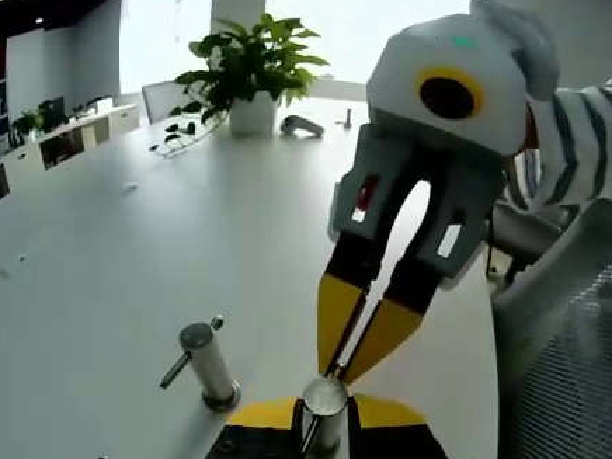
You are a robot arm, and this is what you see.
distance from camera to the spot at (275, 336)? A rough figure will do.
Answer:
Roughly 22 cm.
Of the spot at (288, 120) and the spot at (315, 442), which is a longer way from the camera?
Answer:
The spot at (288, 120).
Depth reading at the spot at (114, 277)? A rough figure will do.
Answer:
Roughly 27 cm.
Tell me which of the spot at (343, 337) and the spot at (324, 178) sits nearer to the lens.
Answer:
The spot at (343, 337).
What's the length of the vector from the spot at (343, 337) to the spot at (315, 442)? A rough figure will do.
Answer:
Roughly 6 cm.
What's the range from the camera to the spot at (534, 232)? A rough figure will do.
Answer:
Roughly 101 cm.
